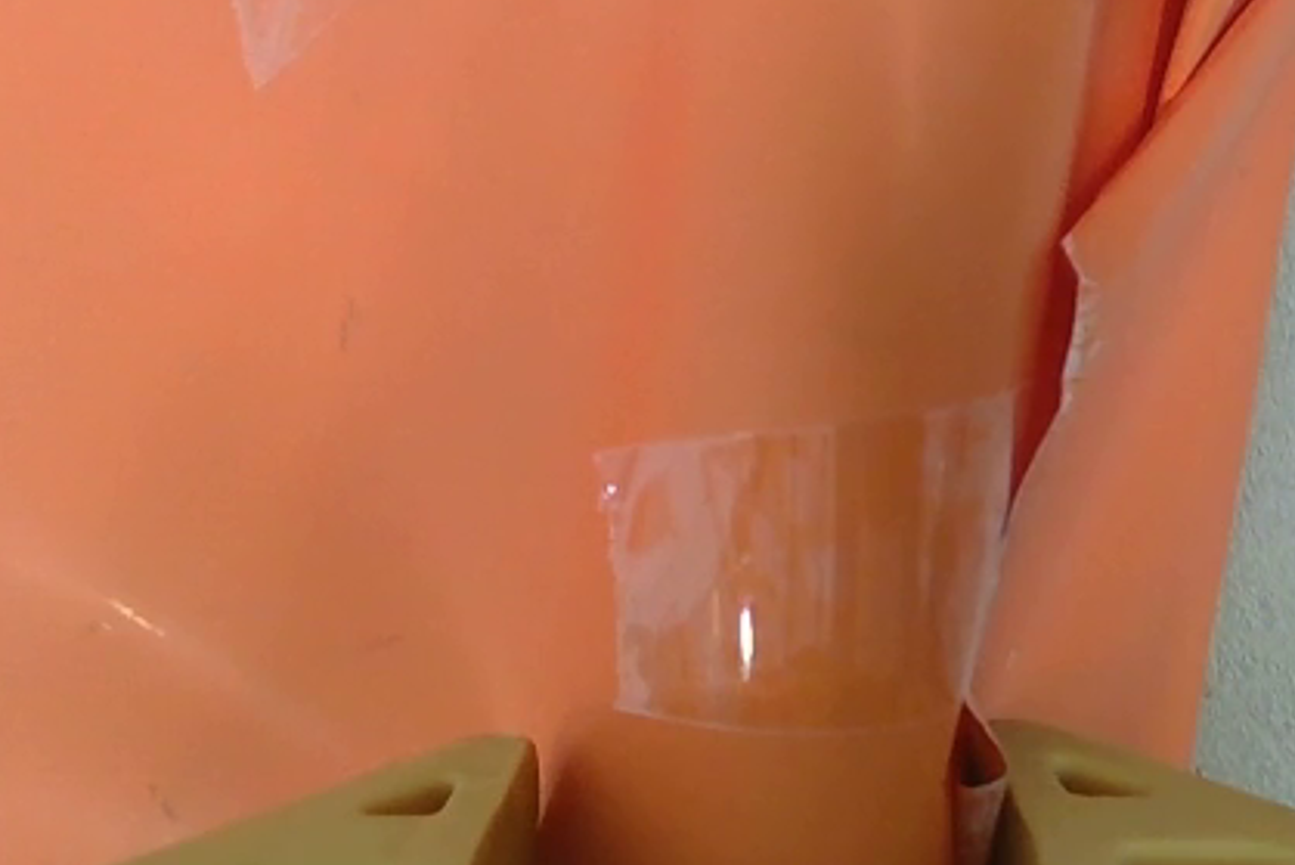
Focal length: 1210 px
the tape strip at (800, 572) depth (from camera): 3 in
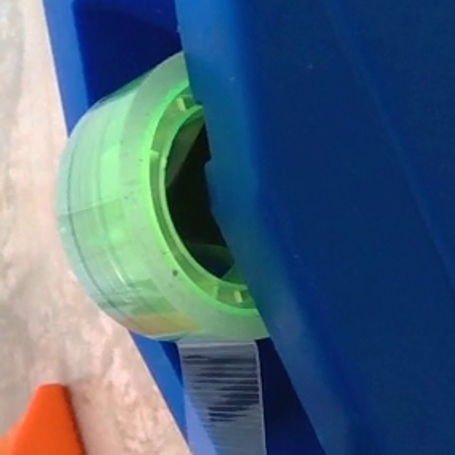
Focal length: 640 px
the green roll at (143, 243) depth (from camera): 3 in
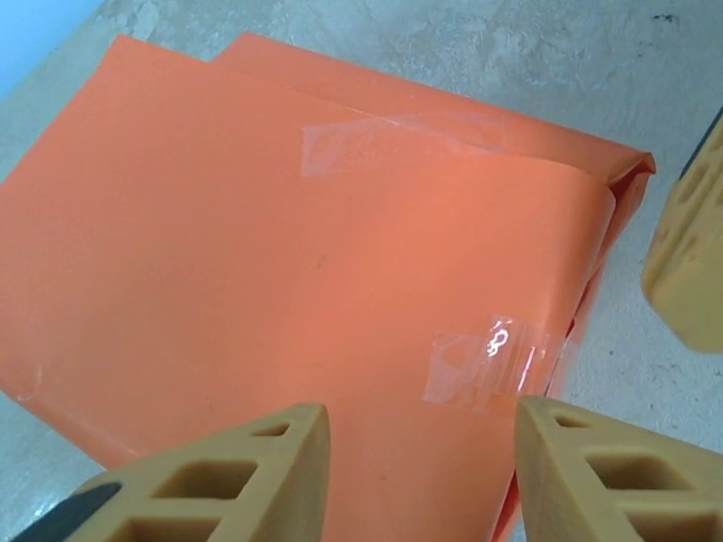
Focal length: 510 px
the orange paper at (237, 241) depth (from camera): 6 in
